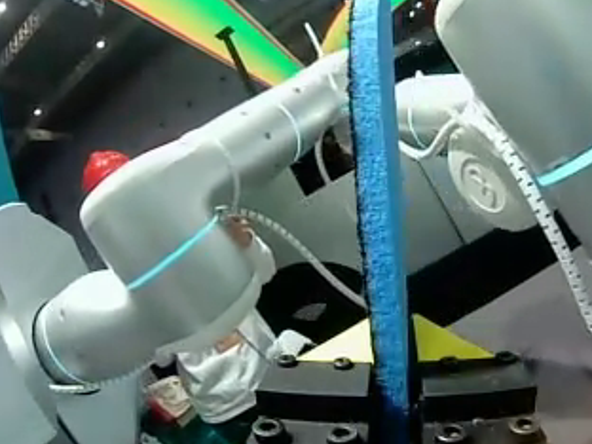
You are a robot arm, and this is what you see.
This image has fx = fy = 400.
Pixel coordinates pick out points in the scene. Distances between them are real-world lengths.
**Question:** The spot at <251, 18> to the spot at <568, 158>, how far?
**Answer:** 7.0 meters

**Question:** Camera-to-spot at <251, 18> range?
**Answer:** 6.2 meters

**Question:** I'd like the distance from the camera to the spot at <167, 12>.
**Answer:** 5.8 meters

